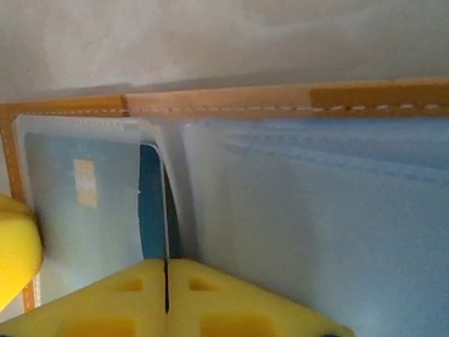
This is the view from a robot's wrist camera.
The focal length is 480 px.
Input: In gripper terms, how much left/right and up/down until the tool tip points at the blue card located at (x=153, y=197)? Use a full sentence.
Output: Depth aside, aligning with the blue card located at (x=153, y=197) needs a move of 2 mm to the left and 14 mm up.
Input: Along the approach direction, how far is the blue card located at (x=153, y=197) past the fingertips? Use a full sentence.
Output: The forward distance from the fingertips along the gripper's pointing direction to the blue card located at (x=153, y=197) is 10 mm.
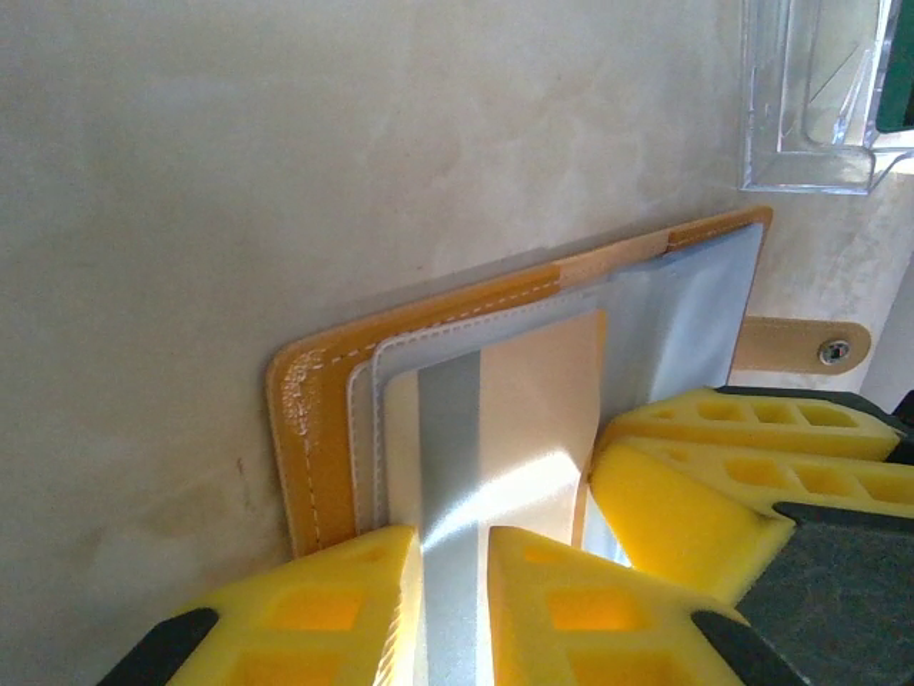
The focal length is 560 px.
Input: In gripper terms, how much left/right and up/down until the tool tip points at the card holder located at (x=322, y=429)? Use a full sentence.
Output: Depth aside, aligning with the card holder located at (x=322, y=429) needs a move of 18 mm to the left and 28 mm up.
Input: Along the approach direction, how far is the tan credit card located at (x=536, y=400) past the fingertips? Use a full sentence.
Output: The forward distance from the fingertips along the gripper's pointing direction to the tan credit card located at (x=536, y=400) is 23 mm.
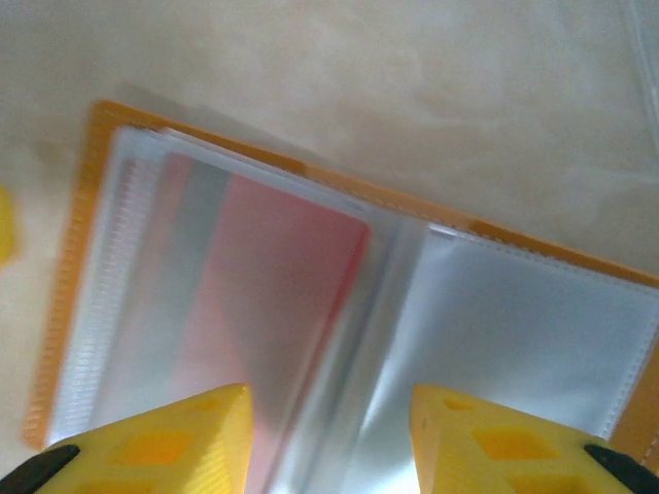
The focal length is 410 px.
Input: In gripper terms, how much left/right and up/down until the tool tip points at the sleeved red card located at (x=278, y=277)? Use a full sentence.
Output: Depth aside, aligning with the sleeved red card located at (x=278, y=277) needs a move of 13 mm to the left and 23 mm up.
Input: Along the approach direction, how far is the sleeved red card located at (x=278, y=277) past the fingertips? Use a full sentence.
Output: The forward distance from the fingertips along the gripper's pointing direction to the sleeved red card located at (x=278, y=277) is 20 mm.
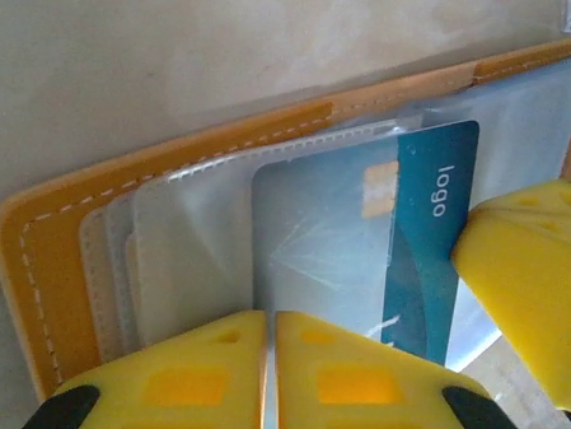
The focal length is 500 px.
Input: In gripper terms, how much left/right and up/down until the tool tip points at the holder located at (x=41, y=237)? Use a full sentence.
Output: Depth aside, aligning with the holder located at (x=41, y=237) needs a move of 30 mm to the left and 33 mm up.
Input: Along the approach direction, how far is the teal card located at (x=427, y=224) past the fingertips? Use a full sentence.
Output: The forward distance from the fingertips along the gripper's pointing direction to the teal card located at (x=427, y=224) is 23 mm.
